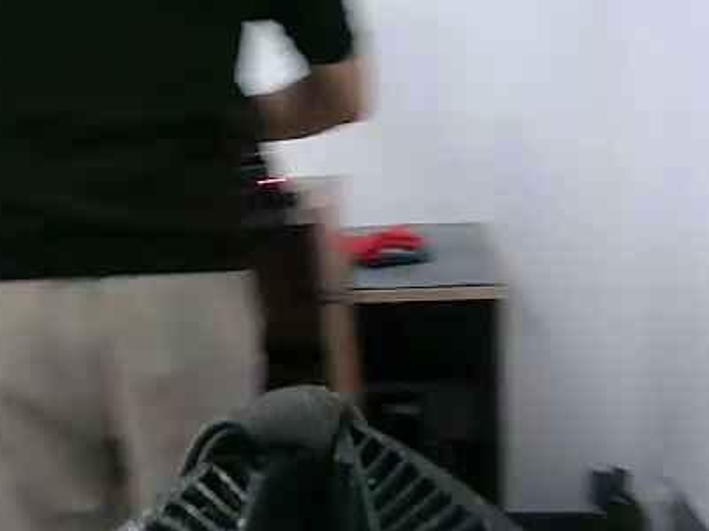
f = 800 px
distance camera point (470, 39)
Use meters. I'd say 1.259 m.
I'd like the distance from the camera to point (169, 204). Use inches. Close to 26.9 in.
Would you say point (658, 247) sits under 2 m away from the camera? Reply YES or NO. YES
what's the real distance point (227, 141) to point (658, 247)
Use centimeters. roughly 70.0 cm
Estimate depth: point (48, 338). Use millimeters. It's roughly 671 mm from the lens.
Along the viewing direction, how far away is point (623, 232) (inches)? Somewhere near 49.2 in.
